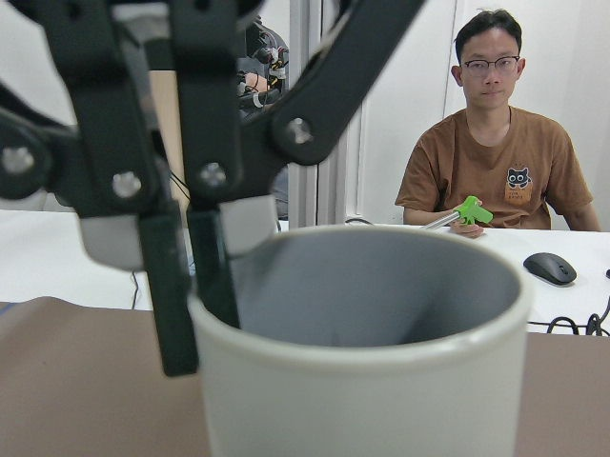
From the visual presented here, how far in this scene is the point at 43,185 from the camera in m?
0.089

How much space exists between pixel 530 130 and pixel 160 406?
1.314 m

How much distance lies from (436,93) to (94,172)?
238.8 cm

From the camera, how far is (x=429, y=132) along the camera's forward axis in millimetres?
1416

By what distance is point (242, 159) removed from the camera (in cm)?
9.7

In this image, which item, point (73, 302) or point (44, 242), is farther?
point (44, 242)

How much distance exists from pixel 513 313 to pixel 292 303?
7.3 cm

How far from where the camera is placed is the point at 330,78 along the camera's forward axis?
0.094 meters

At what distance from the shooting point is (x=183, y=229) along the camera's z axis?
100mm

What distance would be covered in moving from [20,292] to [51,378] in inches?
19.15

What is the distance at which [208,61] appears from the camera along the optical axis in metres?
0.088

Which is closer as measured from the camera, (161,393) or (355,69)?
(355,69)

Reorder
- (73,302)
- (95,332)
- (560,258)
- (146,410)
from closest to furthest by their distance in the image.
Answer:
(146,410), (95,332), (73,302), (560,258)

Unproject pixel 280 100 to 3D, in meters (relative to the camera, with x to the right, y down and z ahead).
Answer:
(-0.006, -0.028, 0.098)

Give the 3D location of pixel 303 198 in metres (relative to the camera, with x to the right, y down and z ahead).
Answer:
(-0.003, -0.031, 0.472)

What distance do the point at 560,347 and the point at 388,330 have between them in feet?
1.458

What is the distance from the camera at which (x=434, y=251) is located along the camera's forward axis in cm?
13.9

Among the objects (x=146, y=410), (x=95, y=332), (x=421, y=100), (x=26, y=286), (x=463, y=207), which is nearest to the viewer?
(x=146, y=410)

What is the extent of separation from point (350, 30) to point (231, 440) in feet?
0.292

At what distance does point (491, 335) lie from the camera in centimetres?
8.5

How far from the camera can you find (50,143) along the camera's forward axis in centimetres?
8.9

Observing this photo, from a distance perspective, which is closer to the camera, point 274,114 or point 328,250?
point 274,114

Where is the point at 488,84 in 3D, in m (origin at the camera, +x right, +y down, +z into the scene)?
(0.524, -0.412, 1.268)
